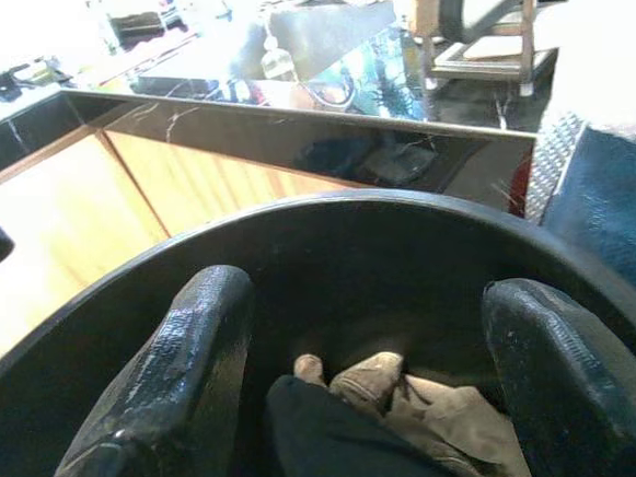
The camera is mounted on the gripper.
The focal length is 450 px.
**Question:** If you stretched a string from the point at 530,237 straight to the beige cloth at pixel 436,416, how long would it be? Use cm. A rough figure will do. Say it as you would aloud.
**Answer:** sixteen centimetres

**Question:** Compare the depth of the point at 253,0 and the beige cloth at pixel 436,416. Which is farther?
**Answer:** the point at 253,0

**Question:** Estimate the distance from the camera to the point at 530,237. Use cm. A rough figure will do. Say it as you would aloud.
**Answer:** seventeen centimetres

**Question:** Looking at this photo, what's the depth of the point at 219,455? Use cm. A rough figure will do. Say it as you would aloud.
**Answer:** seven centimetres

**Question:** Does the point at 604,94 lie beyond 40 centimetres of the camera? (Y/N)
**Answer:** N

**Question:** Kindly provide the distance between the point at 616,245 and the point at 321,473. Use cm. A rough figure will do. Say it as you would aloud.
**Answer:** twenty-two centimetres

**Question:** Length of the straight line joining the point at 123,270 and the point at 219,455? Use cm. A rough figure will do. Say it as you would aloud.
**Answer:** twenty centimetres

